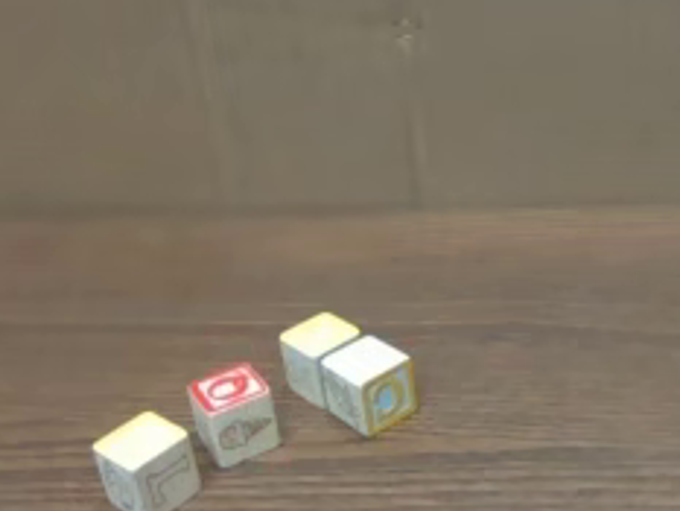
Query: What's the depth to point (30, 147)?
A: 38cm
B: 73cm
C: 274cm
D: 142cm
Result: B: 73cm
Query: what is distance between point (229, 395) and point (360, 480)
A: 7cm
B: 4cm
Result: A: 7cm
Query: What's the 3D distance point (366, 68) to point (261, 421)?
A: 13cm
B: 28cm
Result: B: 28cm
